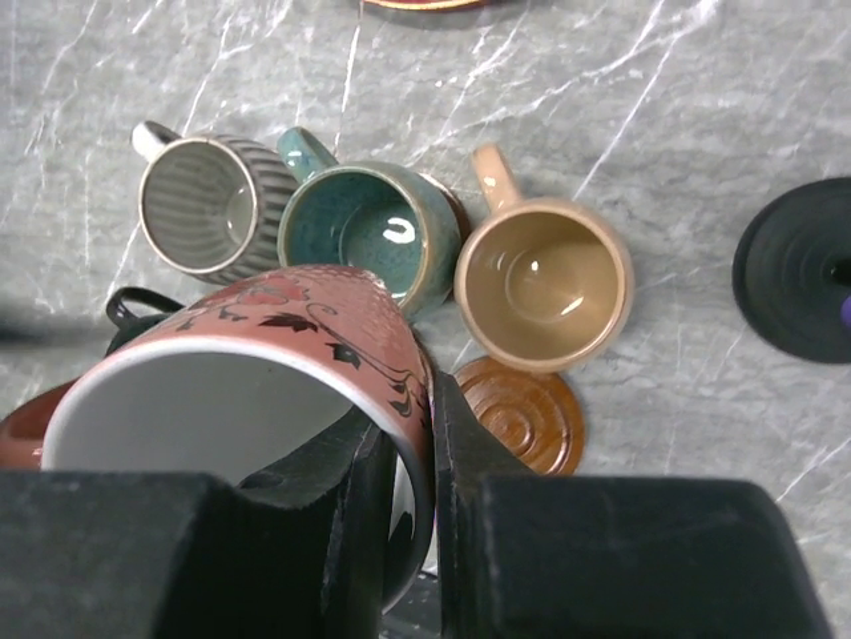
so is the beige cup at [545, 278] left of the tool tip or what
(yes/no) no
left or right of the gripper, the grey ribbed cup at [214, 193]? left
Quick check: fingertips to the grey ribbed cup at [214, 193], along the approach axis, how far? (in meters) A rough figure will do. 0.23
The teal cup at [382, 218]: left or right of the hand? left
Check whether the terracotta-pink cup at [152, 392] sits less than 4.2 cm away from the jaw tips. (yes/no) no
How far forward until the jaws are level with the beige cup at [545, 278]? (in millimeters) 165
